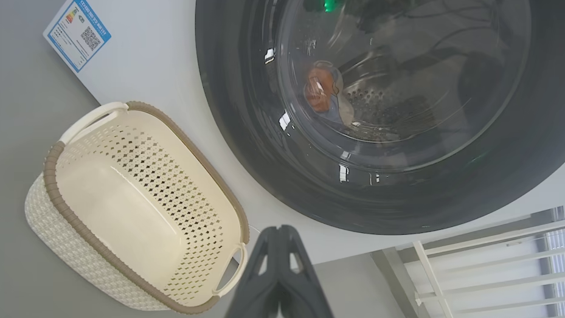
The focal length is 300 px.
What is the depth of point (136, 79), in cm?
42.5
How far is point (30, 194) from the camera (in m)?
0.34
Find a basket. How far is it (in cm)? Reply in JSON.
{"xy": [133, 211], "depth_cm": 48.8}
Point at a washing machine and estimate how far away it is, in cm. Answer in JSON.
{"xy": [409, 104], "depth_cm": 39.5}
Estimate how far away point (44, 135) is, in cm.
40.1
